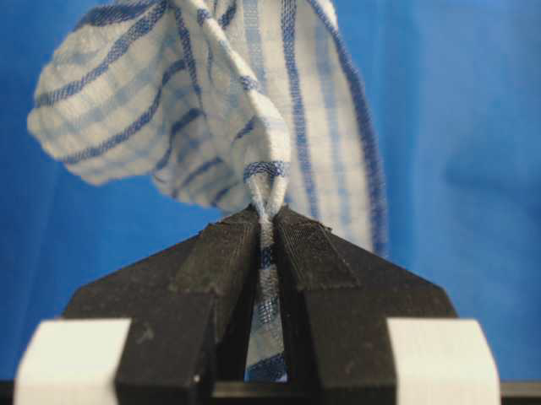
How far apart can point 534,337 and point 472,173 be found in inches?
5.85

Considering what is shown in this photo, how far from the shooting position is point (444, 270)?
1.474 ft

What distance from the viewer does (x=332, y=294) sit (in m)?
0.092

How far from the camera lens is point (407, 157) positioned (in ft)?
1.588

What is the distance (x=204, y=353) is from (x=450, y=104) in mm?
477

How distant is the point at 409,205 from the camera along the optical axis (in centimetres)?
46.7

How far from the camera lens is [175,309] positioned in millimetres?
90

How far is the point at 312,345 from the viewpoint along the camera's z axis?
8.5cm

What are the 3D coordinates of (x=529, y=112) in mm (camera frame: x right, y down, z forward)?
(257, -82, 512)

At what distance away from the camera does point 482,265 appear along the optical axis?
0.454 m

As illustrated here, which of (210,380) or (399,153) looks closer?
(210,380)

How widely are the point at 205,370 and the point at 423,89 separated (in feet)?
1.557

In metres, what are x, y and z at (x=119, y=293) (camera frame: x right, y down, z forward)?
(-0.024, 0.016, 0.093)

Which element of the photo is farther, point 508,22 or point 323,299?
point 508,22

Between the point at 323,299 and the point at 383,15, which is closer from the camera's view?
the point at 323,299

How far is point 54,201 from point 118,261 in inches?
3.02

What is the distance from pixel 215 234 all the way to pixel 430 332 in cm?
6.6

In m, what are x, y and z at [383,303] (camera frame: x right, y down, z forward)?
(0.020, 0.017, 0.089)

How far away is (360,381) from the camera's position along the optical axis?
74mm

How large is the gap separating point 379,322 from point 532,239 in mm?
438

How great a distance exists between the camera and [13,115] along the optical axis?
0.471m
